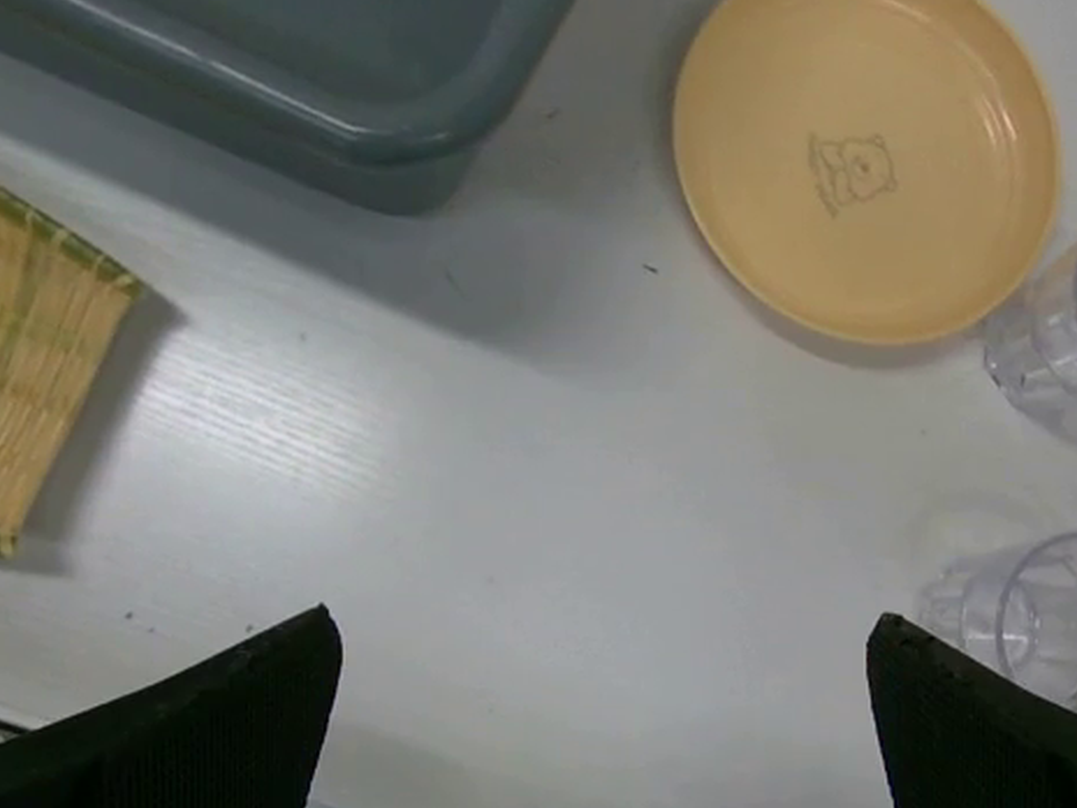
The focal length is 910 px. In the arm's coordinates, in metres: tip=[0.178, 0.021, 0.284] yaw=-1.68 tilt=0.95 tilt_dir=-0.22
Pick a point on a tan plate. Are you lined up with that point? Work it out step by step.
Tan plate: at (865, 130)
Spot straight below the gripper: (539, 596)
Gap right in the image ≈ 0.160 m
Gap up in the image ≈ 0.232 m
Image right, in the arm's axes = (cos(yaw), sin(yaw)) = (cos(-1.68), sin(-1.68)) = (-0.109, -0.994)
Image up, in the arm's axes = (-sin(yaw), cos(yaw)) = (0.994, -0.109)
Move = gap right × image right + gap up × image up = 0.160 × (-0.109, -0.994) + 0.232 × (0.994, -0.109) = (0.213, -0.184) m
Target = tip + move = (0.178, 0.021) + (0.213, -0.184) = (0.391, -0.163) m
Length of the move = √(0.213² + (-0.184)²) = 0.281 m
Lined up (within 0.02 m)? 0.281 ≥ 0.02, so no
